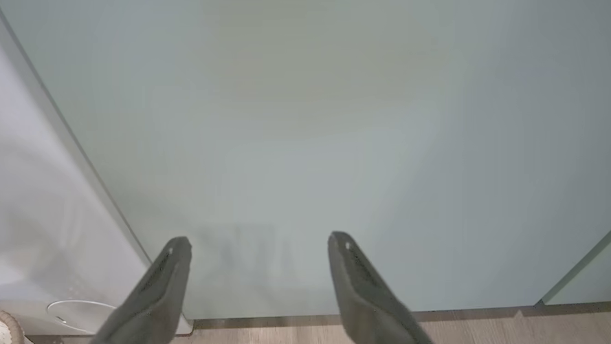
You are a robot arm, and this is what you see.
Check whether the distance from the camera to the spot at pixel (141, 185) is below 0.4 meters.
a. Yes
b. No
a
Report the point-to-point distance between the spot at pixel (314, 227) and the spot at pixel (469, 111).
a. 0.134 meters
b. 0.291 meters
a
Is the spot at pixel (469, 111) at less than 0.14 meters from the camera?
a. Yes
b. No
b
Depth to the spot at pixel (12, 241), please.
a. 0.478 meters
b. 0.253 meters
c. 0.901 meters
b
How far is the spot at pixel (27, 223) located from the spot at pixel (70, 65)?
a. 0.086 meters
b. 0.161 meters
b
